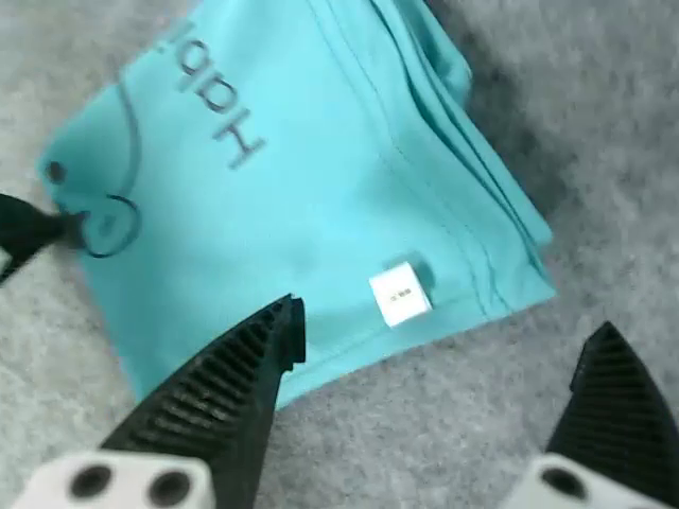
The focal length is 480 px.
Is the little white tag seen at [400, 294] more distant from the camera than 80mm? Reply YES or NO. YES
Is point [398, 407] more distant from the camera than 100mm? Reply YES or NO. YES
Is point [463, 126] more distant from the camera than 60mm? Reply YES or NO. YES
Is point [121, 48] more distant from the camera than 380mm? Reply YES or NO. NO
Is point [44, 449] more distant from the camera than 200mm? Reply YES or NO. YES
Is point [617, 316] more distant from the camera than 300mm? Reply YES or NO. NO
